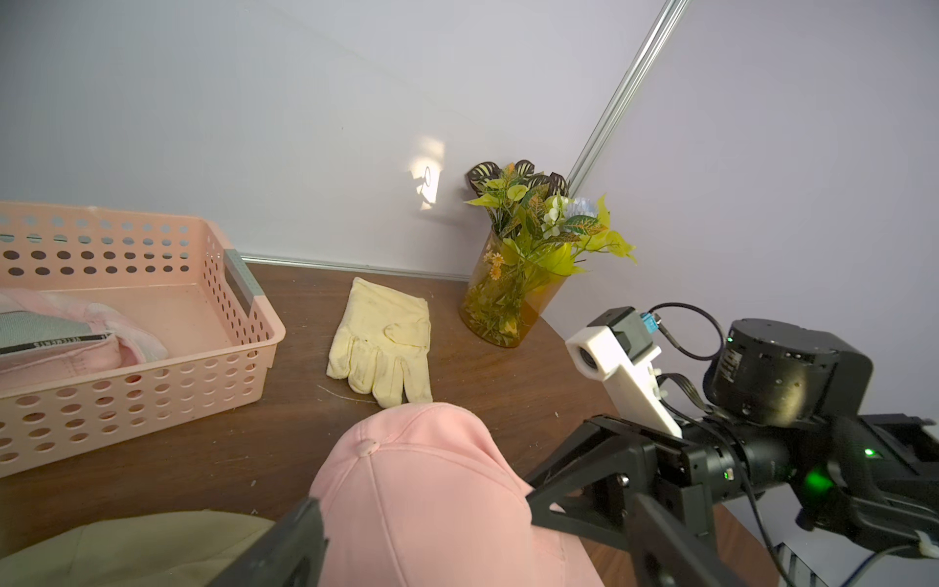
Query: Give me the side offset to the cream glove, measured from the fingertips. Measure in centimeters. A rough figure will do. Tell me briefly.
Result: Estimate: 13 centimeters left.
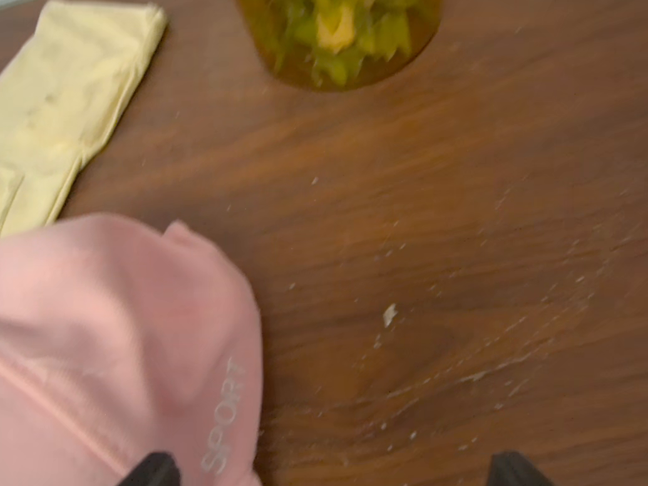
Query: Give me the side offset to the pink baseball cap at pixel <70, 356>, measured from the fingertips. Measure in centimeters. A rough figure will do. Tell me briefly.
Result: Estimate: 8 centimeters left.
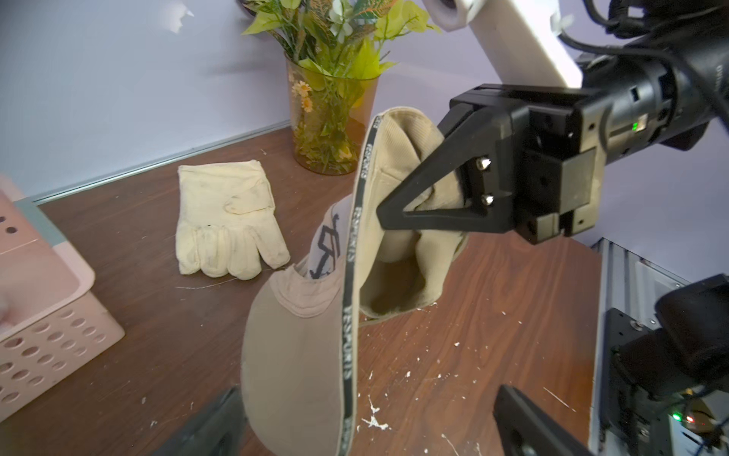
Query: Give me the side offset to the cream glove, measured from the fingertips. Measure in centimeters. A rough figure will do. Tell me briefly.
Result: Estimate: 20 centimeters left.
